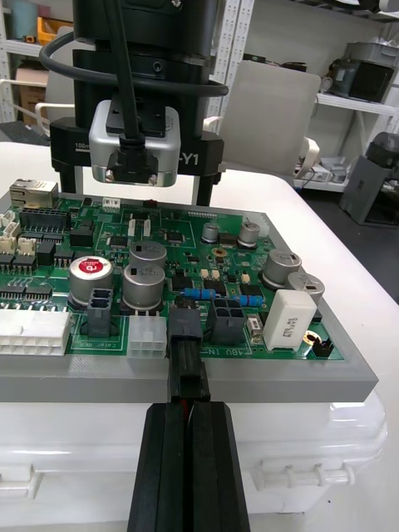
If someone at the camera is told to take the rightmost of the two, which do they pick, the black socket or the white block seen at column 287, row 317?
The white block
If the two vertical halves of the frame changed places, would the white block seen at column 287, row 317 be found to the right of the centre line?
No
